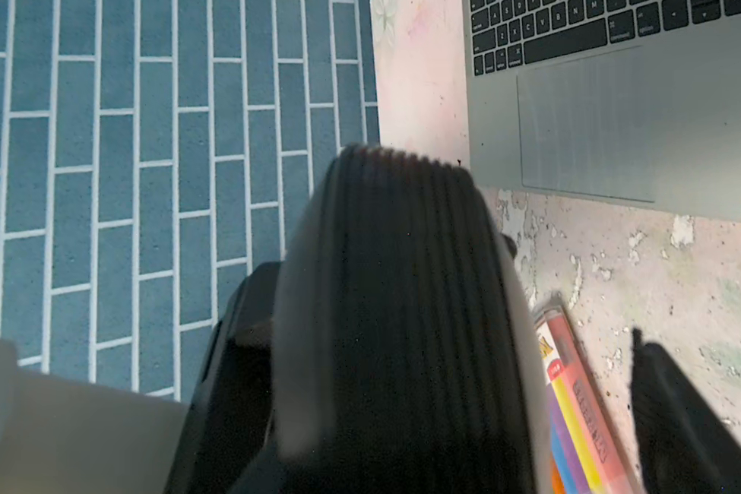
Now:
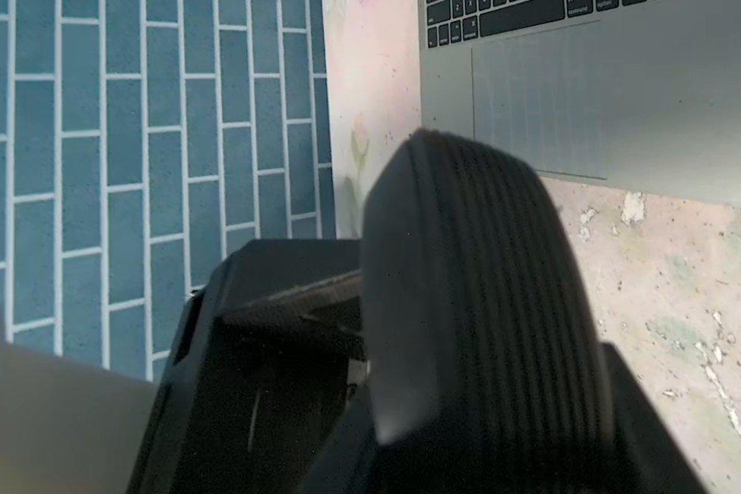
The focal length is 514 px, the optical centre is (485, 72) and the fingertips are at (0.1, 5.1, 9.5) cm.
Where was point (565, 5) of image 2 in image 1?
[607, 31]
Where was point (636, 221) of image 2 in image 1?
[686, 244]
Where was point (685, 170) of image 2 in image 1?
[733, 192]
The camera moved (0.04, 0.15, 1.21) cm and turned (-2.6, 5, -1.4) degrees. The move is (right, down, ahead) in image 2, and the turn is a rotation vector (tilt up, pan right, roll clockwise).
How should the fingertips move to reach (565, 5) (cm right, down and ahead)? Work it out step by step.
In image 1: (607, 31)
Lens distortion: small
Corrected for the turn = (607, 31) rotated by (2.6, -5, 1.4) degrees = (562, 11)
Parallax in y = 11 - 5 = 6 px, too small to triangulate
Depth by eye ≈ 32.0 cm
Right of the camera ≈ 5.0 cm
Down from the camera ≈ -3.9 cm
Offset = (right, down, depth) - fingertips = (5.0, -3.9, 32.0) - (0.1, 5.1, 9.5) = (4.9, -9.0, 22.5) cm
Between the fingers? no
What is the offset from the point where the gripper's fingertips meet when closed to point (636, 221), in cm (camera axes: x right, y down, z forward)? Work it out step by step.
In image 1: (686, 244)
Lens distortion: small
Corrected for the turn = (686, 244) rotated by (2.6, -5, 1.4) degrees = (630, 218)
Parallax in x = 630 - 636 = -6 px, too small to triangulate
Depth by eye ≈ 28.7 cm
Right of the camera ≈ 8.4 cm
Down from the camera ≈ 7.8 cm
Offset = (right, down, depth) - fingertips = (8.4, 7.8, 28.7) - (0.1, 5.1, 9.5) = (8.3, 2.7, 19.2) cm
Between the fingers? no
